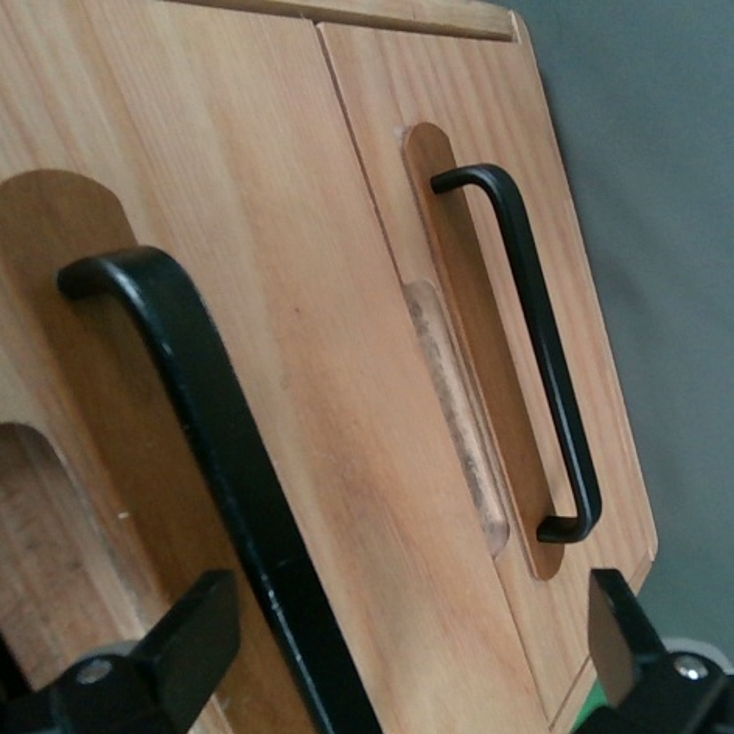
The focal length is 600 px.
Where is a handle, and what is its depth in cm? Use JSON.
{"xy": [159, 294], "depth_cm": 11.5}
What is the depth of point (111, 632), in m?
0.135
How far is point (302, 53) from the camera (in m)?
0.195
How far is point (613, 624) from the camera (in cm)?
11.3
